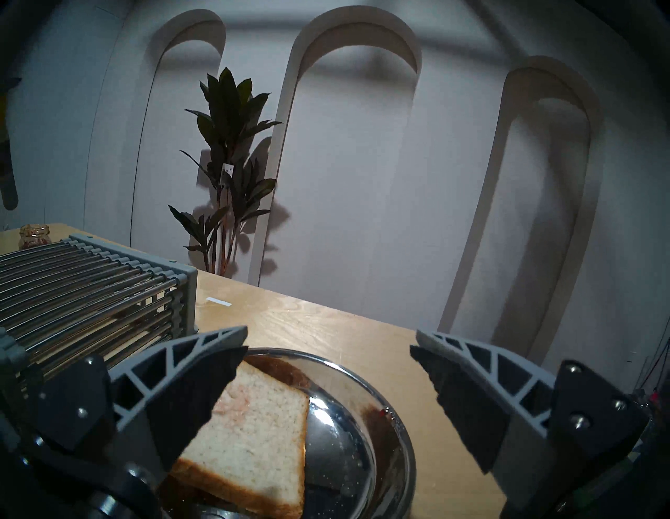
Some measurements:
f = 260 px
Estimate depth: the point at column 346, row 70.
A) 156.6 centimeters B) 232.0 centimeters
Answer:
A)
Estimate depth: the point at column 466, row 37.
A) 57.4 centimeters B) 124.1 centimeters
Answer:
B)
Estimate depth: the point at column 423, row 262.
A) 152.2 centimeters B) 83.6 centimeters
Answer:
A)
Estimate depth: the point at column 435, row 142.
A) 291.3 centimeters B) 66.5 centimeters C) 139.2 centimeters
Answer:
C)
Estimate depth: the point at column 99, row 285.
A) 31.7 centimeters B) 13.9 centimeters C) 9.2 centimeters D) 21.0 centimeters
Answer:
D)
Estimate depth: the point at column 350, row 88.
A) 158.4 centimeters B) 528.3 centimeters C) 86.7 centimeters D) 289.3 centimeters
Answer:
A)
